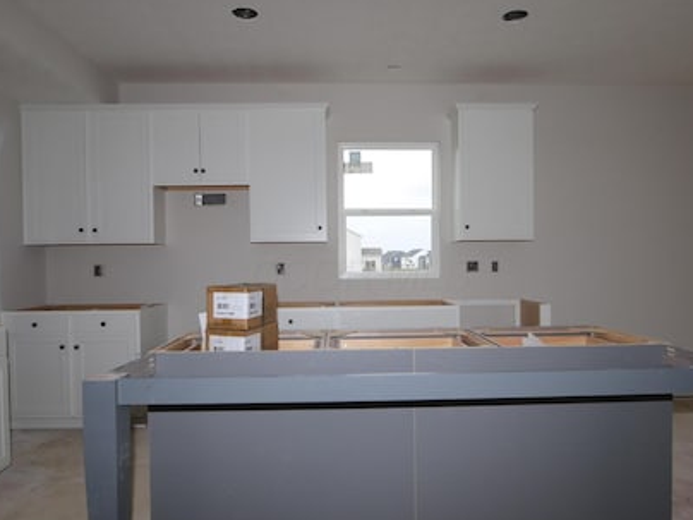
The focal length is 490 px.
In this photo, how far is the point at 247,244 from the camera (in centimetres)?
427

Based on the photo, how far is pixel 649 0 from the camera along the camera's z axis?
2.88 meters

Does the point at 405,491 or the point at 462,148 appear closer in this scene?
the point at 405,491

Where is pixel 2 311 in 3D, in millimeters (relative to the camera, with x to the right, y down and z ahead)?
(-2438, 371, 3577)

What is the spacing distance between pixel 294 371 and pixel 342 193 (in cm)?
296

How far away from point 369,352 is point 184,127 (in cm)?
298

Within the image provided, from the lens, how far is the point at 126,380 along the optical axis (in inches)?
53.3

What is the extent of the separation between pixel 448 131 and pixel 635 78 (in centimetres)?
161

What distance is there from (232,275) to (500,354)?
123 inches

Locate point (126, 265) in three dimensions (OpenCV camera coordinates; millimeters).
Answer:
(-1862, 49, 4247)

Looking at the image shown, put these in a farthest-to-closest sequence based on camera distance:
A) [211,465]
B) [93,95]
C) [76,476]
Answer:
[93,95], [76,476], [211,465]

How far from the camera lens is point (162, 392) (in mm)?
1373

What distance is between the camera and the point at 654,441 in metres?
1.77

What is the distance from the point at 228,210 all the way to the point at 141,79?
126cm

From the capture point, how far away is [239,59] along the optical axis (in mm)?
3723

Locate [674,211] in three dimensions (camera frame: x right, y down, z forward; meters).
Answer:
(2.91, -0.42, 4.31)

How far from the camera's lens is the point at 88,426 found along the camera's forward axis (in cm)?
134

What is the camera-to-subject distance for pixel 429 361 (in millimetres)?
1484

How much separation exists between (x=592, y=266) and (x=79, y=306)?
432cm

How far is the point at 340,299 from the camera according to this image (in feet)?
14.0

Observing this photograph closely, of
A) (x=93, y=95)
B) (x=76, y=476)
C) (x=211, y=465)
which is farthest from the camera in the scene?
(x=93, y=95)

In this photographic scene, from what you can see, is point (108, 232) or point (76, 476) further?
point (108, 232)

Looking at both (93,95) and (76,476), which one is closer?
(76,476)
